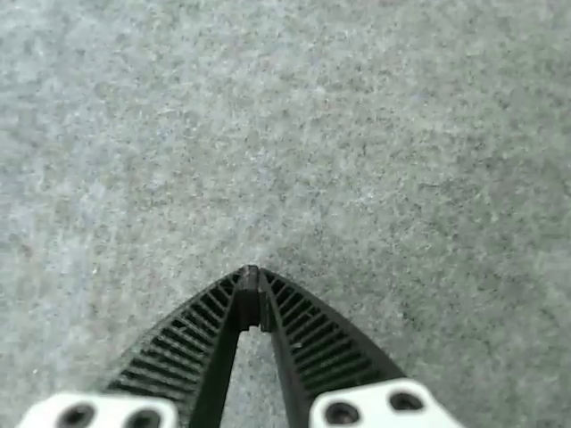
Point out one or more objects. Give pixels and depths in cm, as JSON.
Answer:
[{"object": "bare grey felt table cover", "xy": [357, 135], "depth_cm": 13.7}]

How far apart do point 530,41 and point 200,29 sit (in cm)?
11.2

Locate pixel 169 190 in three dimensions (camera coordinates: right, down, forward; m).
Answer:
(-0.036, -0.007, 0.141)

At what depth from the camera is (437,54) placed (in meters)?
0.137

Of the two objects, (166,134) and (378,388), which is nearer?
(378,388)

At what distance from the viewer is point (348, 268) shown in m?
0.132

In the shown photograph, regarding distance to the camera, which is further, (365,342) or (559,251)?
(559,251)

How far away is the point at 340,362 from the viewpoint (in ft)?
0.277

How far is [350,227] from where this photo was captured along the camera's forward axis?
0.438 feet

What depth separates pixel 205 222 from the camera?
0.453 feet

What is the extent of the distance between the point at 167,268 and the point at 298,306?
0.183 ft

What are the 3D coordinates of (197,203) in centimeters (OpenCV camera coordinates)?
(-2.7, -0.2, 13.9)

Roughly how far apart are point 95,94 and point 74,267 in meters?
0.062

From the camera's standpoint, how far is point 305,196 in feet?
0.446

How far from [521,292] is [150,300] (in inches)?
4.71

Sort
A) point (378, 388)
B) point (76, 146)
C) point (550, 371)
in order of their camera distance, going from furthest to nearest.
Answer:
point (76, 146)
point (550, 371)
point (378, 388)

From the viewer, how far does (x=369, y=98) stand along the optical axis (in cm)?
13.7

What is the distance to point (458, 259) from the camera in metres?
0.130
